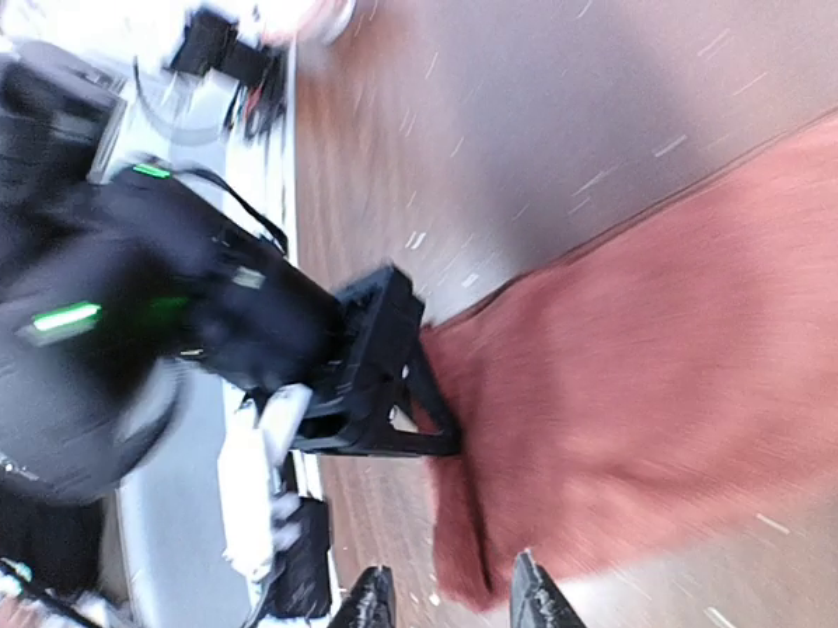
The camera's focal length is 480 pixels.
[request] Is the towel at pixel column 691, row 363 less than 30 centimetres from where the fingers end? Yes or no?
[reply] Yes
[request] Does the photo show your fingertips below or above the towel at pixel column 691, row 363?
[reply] Below
